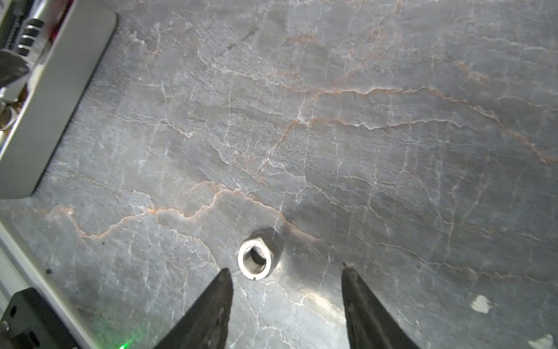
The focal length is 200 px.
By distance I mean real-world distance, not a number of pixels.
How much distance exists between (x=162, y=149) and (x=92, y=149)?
3.21 inches

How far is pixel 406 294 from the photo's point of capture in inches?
4.54

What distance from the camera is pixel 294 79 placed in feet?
0.460

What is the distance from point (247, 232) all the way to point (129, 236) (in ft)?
0.361

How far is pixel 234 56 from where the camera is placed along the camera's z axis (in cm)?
15.3

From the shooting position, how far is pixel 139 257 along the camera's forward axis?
164 millimetres

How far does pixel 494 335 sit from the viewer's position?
0.105 metres

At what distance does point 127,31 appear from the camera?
184 mm

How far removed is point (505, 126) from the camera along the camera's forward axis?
109mm

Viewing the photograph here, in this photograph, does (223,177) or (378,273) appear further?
(223,177)

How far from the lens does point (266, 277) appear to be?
0.137 meters

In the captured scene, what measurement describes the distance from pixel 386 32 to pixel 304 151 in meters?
0.089

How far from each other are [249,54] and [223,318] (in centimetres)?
15.9

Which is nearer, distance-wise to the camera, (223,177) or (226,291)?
(226,291)

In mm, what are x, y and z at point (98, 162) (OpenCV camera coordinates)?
(-172, -6, 183)

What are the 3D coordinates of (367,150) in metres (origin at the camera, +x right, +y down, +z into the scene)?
(0.054, -0.011, 0.125)

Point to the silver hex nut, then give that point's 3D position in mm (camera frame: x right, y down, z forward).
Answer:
(256, 258), at (-18, 58, 136)

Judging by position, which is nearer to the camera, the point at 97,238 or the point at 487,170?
the point at 487,170
